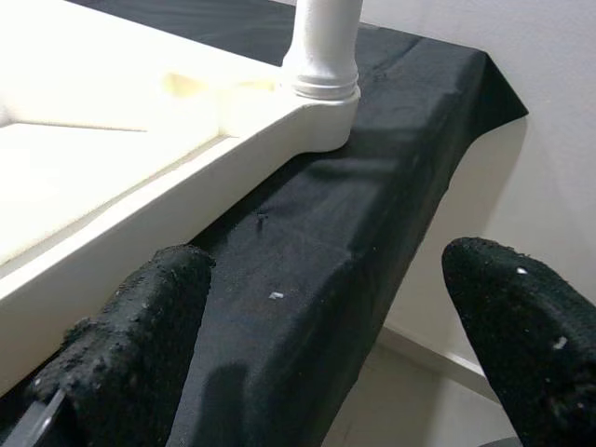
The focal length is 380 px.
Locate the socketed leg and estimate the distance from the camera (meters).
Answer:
[322,56], 0.199 meters

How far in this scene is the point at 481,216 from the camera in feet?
1.979

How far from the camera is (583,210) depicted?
0.538 m

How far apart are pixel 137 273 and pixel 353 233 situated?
0.126 meters

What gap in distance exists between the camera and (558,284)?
0.226ft

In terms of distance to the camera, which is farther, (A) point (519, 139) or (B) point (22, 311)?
(A) point (519, 139)

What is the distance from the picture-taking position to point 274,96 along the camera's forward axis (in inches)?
8.43

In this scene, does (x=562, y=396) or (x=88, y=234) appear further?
(x=88, y=234)

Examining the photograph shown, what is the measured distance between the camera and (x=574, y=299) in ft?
0.216

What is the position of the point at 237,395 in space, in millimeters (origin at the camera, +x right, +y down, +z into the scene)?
(-20, 58, 125)

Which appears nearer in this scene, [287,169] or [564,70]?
[287,169]

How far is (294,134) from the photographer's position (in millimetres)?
220

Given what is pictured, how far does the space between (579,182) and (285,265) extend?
0.541m

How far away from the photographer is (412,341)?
0.871 meters

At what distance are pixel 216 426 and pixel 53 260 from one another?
0.236ft

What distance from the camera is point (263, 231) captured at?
18.7 centimetres

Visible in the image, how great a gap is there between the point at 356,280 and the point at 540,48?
447mm

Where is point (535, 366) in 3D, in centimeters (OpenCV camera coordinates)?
(4.4, 2.6, 6.7)
